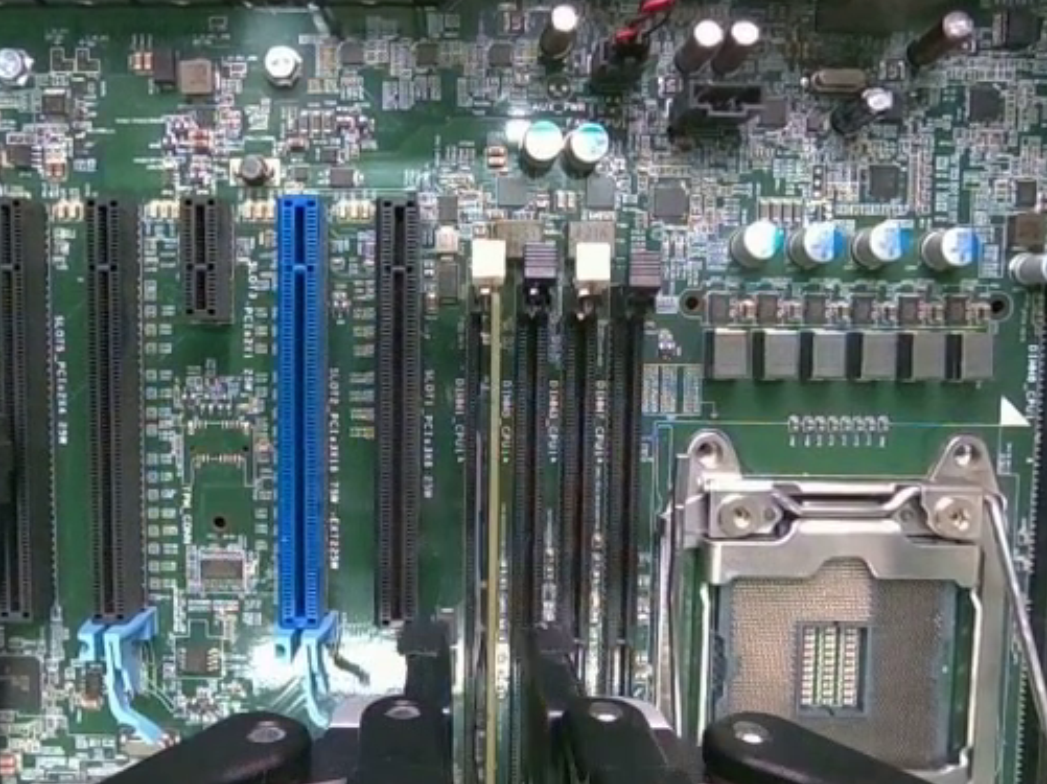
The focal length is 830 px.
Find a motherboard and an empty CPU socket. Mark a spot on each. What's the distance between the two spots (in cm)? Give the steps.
Motherboard: at (233, 463), depth ~ 18.2 cm
Empty CPU socket: at (841, 651), depth ~ 18.0 cm
Gap across the image ~ 14.1 cm
Depth gap = 18.2 - 18.0 = 0.2 cm
Distance = sqrt(gap across the image**2 + depth gap**2) = sqrt(14.1**2 + 0.2**2) = 14.1 cm
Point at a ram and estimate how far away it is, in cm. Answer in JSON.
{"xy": [494, 567], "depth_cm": 17.8}
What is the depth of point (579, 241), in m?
0.172
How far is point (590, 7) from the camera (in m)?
0.174
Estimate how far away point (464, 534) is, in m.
0.182
